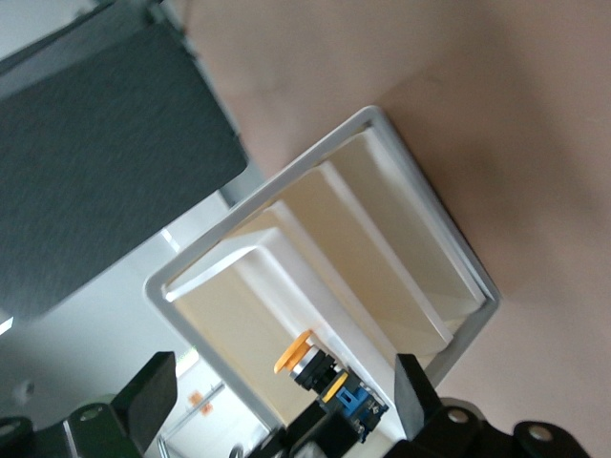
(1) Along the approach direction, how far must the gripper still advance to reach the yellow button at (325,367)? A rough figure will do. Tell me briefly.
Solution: 9 cm or so.
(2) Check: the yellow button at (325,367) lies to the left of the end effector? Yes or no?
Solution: No
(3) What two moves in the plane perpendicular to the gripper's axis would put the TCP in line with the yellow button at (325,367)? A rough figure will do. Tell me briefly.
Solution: Go 2 cm right and 4 cm down.
